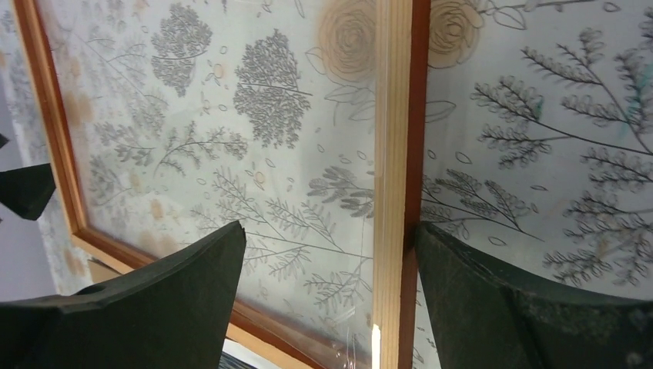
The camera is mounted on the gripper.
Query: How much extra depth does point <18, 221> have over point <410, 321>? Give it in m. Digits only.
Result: 0.404
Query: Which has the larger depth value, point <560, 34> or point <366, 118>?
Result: point <366, 118>
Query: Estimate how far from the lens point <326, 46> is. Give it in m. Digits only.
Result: 0.160
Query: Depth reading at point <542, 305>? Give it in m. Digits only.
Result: 0.059
